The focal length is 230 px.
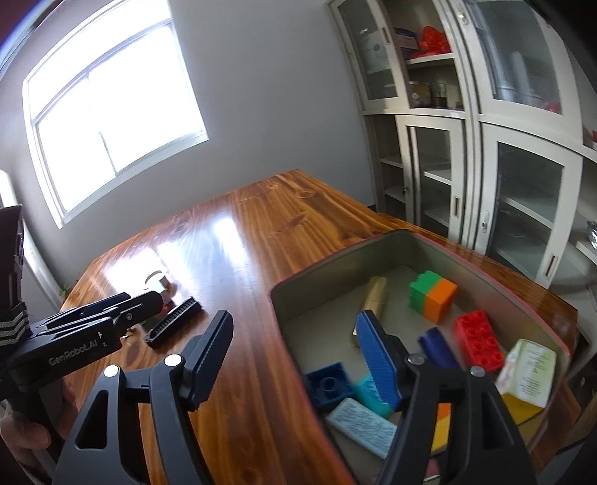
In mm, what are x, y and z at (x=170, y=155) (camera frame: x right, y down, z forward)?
(-724, -587, 1120)

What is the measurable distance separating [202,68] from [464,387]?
1502 mm

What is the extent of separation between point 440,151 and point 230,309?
1.325 metres

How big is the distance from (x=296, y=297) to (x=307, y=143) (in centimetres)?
127.6

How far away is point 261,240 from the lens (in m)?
0.429

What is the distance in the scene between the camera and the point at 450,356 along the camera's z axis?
0.140 m

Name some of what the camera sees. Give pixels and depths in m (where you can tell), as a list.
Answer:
- red brick (478,341): 0.138 m
- gold lipstick (375,295): 0.224 m
- green-orange block (433,299): 0.183 m
- comb (174,323): 0.278 m
- paper box (528,377)
- pink tin (284,299): 0.231 m

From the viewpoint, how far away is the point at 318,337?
0.226 m

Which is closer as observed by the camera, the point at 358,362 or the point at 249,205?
the point at 358,362

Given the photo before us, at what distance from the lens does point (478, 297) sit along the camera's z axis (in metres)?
0.167

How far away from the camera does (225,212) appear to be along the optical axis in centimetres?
62.9

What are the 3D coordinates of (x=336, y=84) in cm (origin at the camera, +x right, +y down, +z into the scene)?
(26.6, -106.5, 112.3)

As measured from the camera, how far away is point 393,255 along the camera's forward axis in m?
0.265

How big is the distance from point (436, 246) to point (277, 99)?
1294 millimetres

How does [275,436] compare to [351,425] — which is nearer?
[351,425]

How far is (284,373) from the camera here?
0.662 feet

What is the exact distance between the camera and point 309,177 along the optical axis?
69.3cm

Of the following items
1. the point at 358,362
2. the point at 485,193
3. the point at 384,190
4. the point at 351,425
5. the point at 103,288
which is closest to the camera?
the point at 351,425
